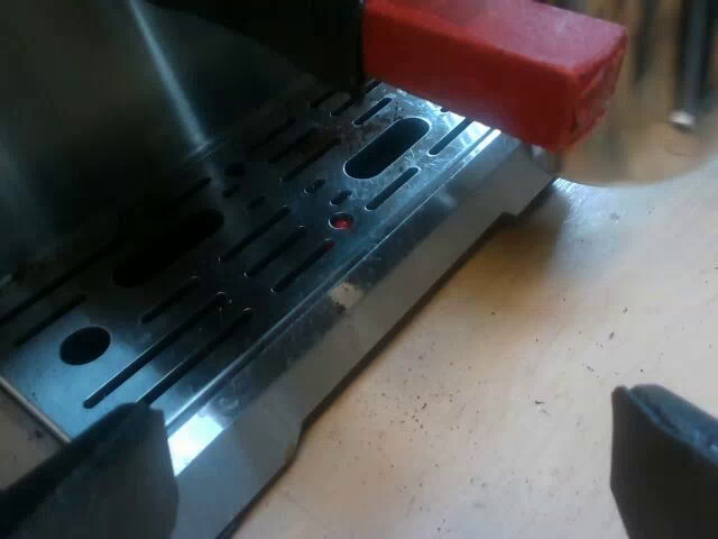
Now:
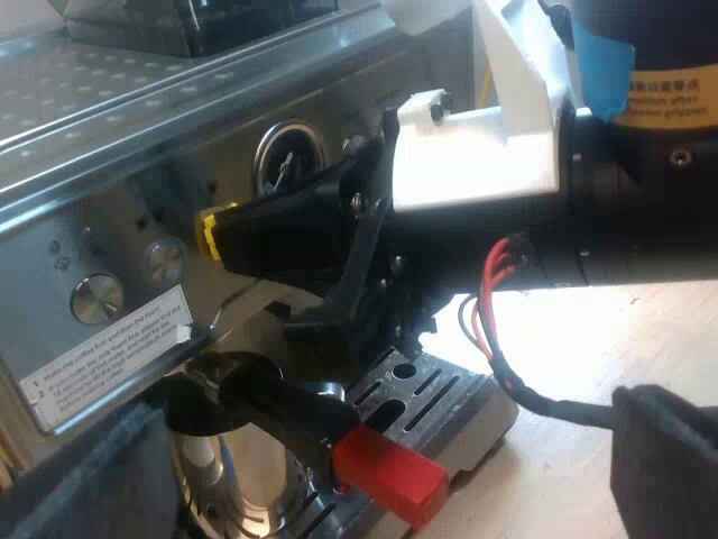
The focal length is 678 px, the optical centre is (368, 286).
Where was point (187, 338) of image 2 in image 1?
out of view
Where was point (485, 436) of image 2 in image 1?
[536, 173]
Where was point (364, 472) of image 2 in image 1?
[440, 35]
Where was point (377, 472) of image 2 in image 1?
[472, 30]
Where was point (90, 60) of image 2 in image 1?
out of view
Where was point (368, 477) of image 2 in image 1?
[451, 45]
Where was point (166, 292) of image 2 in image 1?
out of view
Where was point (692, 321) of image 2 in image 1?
out of view
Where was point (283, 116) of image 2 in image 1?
out of view
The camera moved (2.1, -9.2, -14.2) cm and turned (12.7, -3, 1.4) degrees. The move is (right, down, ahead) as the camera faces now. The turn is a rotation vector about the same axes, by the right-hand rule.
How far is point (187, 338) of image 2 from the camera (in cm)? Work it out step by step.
Same point in image 1: out of view, so can't triangulate
Depth by eye ≈ 29.1 cm
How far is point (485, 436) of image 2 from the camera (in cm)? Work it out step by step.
Same point in image 1: (536, 173)
Lens distortion: small
Corrected for the turn = (536, 173) rotated by (-12.7, 3, -1.4) degrees = (571, 319)
Parallax in y = 319 - 436 = -117 px
Pixels from centre = 319 - 286 = 33 px
Depth = (focal length · move down - pixels from centre · move ahead) / parallax = (678 · (-9.2) - 33 · (-14.2)) / (-117) = (-6237.6 - (-468.6)) / (-117) = -5769 / (-117) = 49.3 cm
